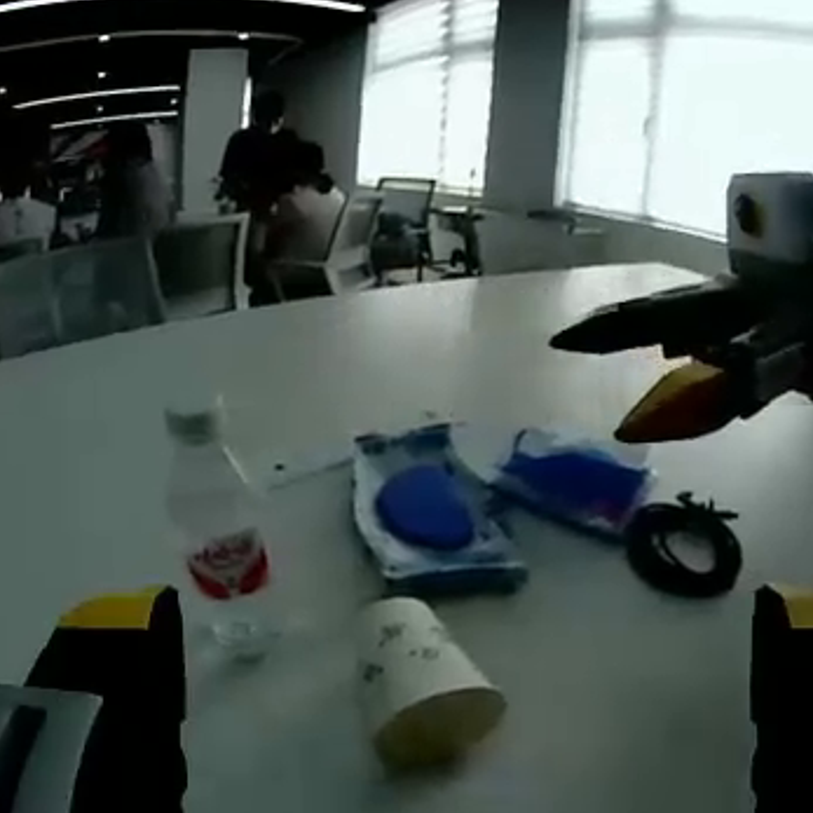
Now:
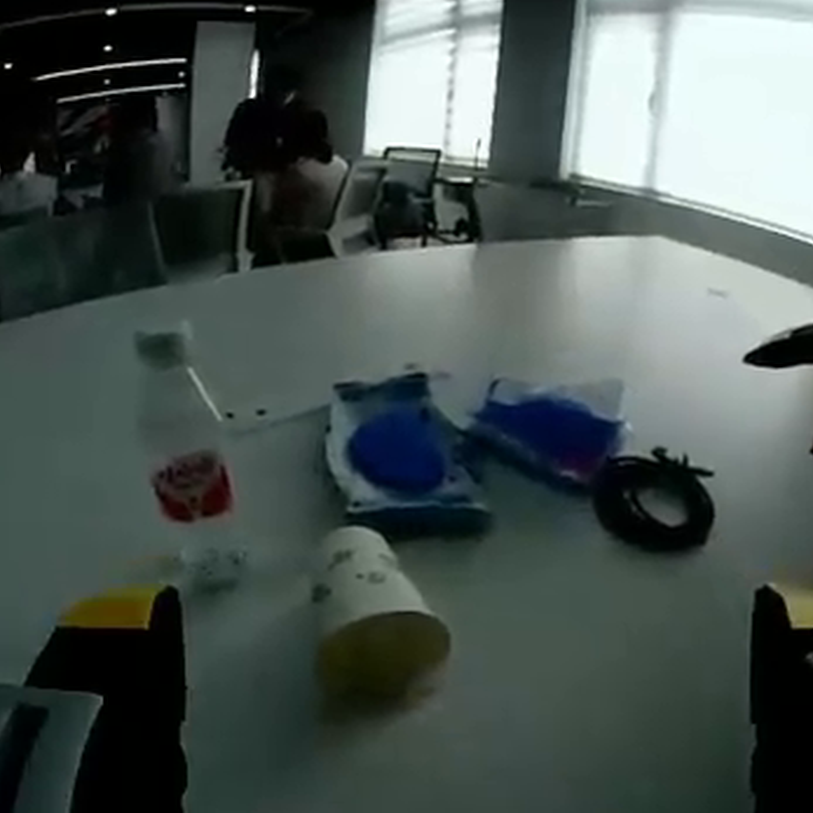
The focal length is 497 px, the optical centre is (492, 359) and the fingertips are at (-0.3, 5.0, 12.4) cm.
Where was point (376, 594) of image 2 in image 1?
[432, 670]
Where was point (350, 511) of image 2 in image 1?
[388, 577]
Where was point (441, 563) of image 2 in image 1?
[480, 622]
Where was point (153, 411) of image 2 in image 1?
[183, 485]
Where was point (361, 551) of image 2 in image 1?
[411, 626]
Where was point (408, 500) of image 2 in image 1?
[445, 561]
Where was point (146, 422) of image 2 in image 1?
[175, 496]
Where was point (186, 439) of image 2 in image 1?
[222, 517]
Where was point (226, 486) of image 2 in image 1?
[264, 563]
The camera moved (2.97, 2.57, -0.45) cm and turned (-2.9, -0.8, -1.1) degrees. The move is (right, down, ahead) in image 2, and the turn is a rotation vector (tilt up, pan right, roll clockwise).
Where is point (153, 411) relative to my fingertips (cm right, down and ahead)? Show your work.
Match in image 1: (183, 485)
Lens distortion: too large to triangulate
Estimated depth ≈ 22.7 cm
Right of the camera ≈ -18.7 cm
Down from the camera ≈ 2.9 cm
Offset = (right, down, depth) - fingertips = (-18.7, 2.9, 22.7) - (-0.3, 5.0, 12.4) = (-18.4, -2.1, 10.3) cm
Would closing now pinch that exact spot? no
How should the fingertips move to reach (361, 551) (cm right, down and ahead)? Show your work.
Match in image 1: (411, 626)
Lens distortion: large, but it has little effect on this depth
With the camera's turn undone = (411, 626) rotated by (2.9, 0.8, 1.1) degrees = (415, 592)
Parallax in x = 415 - 361 = 54 px
Pixels from centre = 415 - 492 = -77 px
Depth = (focal length × move right - pixels from centre × move ahead) / parallax = (497 × 2.97 - (-77) × (-0.45)) / 54 = (1476.09 - 34.65) / 54 = 1441.44 / 54 = 26.7 cm
Right of the camera ≈ -7.5 cm
Down from the camera ≈ 11.2 cm
Offset = (right, down, depth) - fingertips = (-7.5, 11.2, 26.7) - (-0.3, 5.0, 12.4) = (-7.2, 6.2, 14.3) cm
Would closing now pinch that exact spot? no
